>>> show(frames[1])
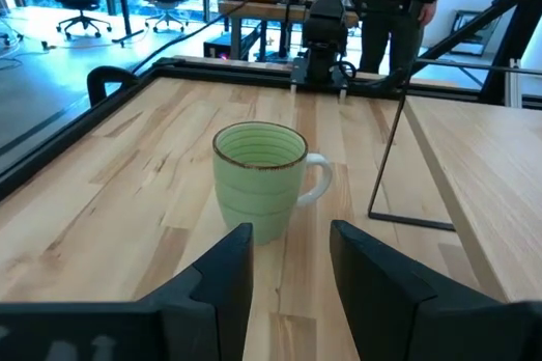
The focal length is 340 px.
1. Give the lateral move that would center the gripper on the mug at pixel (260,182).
Left: 0.4 in.
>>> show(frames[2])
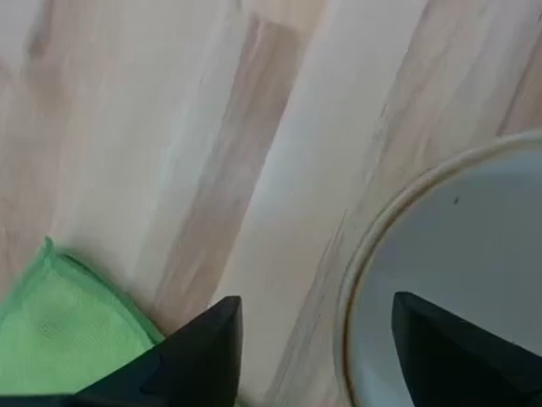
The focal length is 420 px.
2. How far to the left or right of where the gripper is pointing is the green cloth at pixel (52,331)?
Left: 4.8 in.
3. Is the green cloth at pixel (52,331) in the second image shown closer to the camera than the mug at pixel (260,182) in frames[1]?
Yes.
